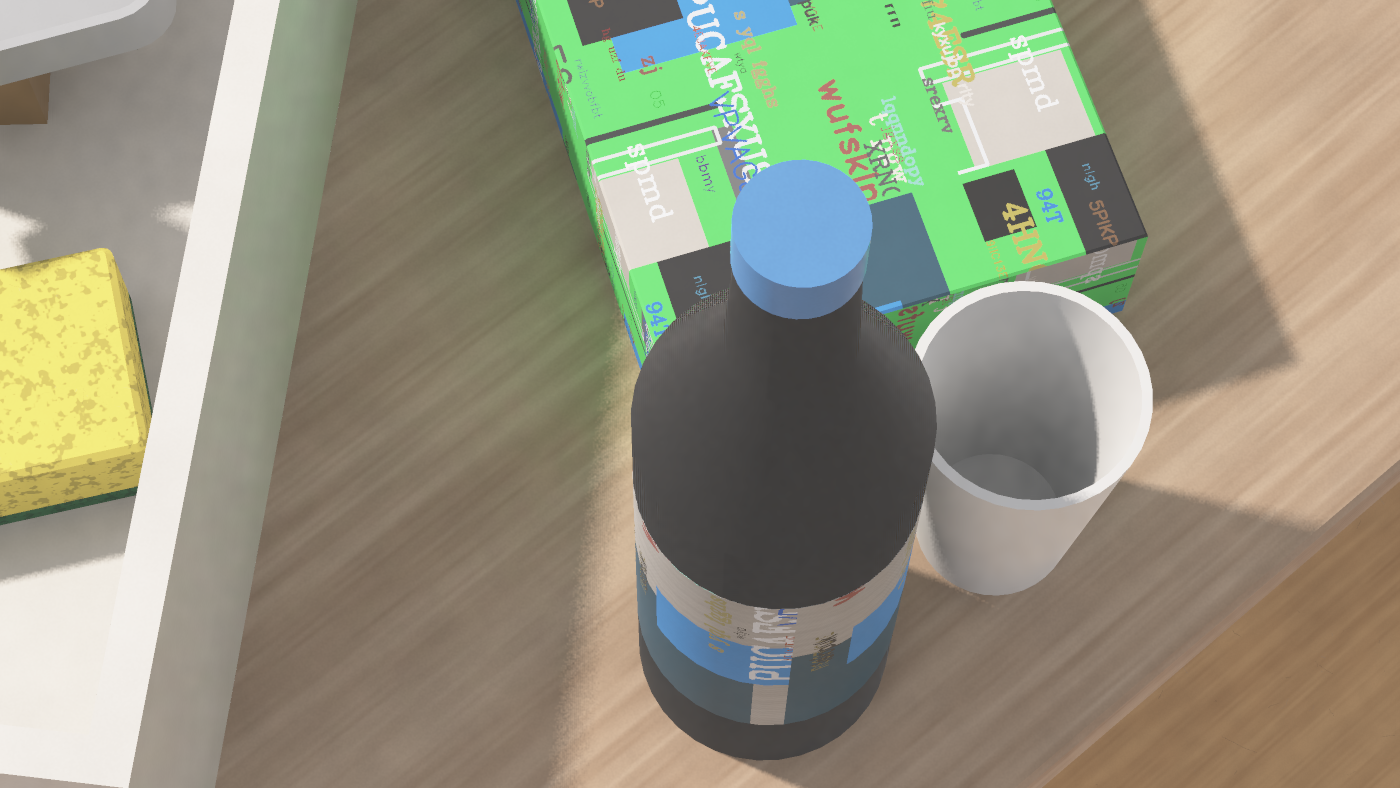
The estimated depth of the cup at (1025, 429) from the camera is 92.3 cm.
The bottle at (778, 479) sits 71.5 cm from the camera.
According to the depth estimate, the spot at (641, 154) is 91.9 cm from the camera.
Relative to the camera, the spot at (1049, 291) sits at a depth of 85.0 cm.
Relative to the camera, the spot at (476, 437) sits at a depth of 94.7 cm.
